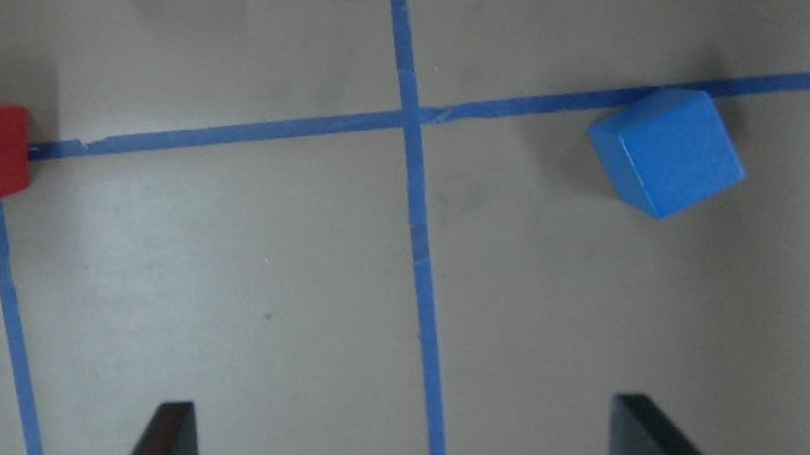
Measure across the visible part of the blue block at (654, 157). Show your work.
Actual size ~ 6.1 cm
Endpoints: (612, 179), (722, 124)
Size in pixels = sqrt((722 - 612)**2 + (179 - 124)**2) = 123 px
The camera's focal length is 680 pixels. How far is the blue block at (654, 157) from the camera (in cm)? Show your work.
Depth = focal length * actual size / size in pixels = 680 * 6.1 / 123 = 33.7 cm
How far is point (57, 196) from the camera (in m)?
0.40
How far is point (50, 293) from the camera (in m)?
0.40
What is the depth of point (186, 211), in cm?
39.5
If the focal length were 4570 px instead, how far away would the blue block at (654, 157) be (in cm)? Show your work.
Depth = focal length * actual size / size in pixels = 4570 * 6.1 / 123 = 226.6 cm
